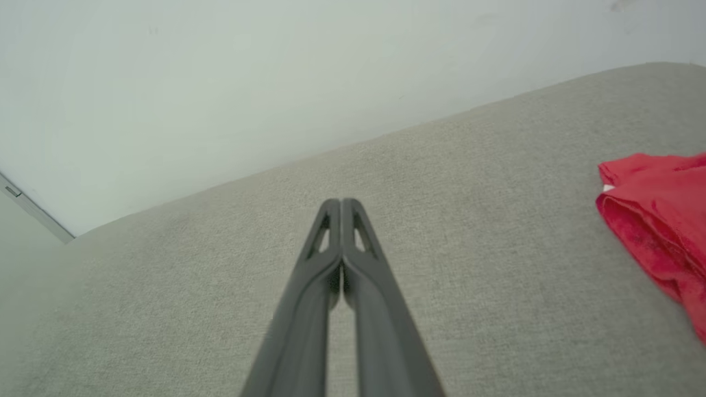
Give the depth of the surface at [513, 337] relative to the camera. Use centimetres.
21.3 centimetres
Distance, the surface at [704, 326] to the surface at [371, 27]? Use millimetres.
554 millimetres
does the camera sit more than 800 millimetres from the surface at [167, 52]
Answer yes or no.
no
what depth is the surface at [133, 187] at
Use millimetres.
823 millimetres
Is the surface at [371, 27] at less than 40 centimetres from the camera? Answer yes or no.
no
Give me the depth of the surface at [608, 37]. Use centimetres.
55.2 centimetres
